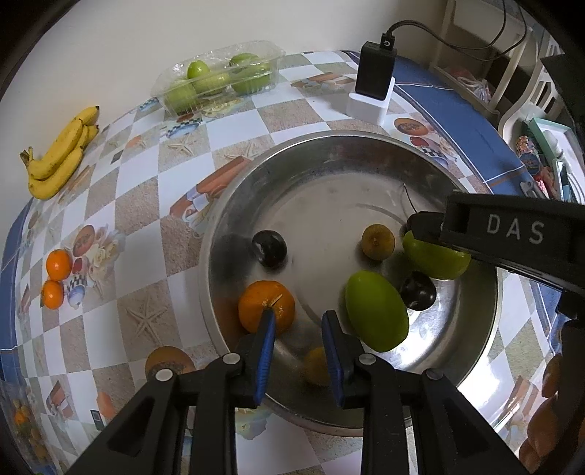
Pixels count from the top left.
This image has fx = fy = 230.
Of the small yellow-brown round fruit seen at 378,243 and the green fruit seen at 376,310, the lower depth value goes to the green fruit.
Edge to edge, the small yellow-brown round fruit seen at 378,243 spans 26 mm.
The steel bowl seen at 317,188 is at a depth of 191 mm.
